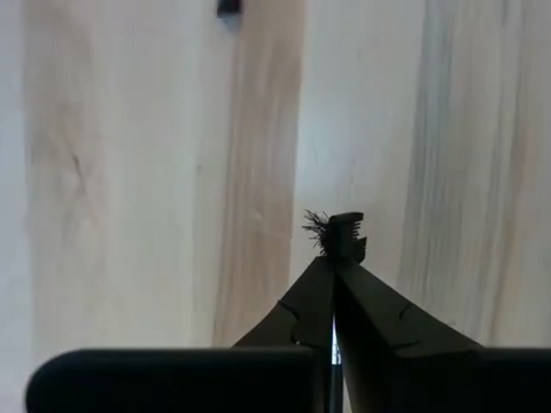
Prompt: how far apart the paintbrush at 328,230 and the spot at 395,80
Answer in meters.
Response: The distance is about 0.067 meters.

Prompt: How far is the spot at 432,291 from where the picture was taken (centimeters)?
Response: Roughly 14.0 centimeters from the viewpoint.

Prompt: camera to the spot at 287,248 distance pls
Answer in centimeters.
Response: The camera is 15.5 centimeters from the spot at 287,248.

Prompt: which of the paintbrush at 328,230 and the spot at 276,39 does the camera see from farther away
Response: The spot at 276,39 is deeper.

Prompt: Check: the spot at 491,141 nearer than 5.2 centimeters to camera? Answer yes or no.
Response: No.

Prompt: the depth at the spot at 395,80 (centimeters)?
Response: It's roughly 13.6 centimeters from the lens.

